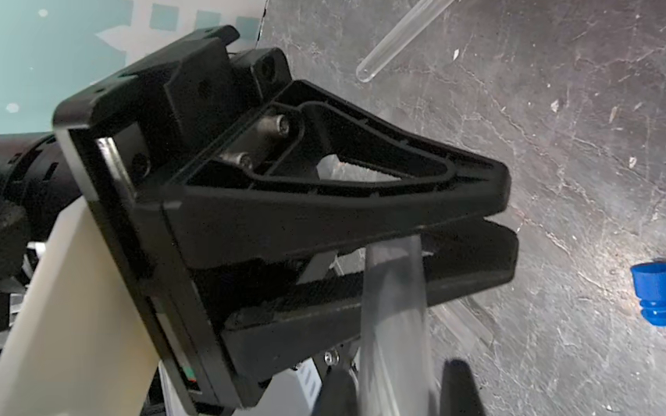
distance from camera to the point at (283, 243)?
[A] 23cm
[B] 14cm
B

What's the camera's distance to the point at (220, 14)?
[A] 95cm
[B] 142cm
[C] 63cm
C

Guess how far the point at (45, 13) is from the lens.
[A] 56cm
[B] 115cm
A

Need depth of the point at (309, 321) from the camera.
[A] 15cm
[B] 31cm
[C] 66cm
A

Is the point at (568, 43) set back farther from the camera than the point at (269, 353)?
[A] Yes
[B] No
A

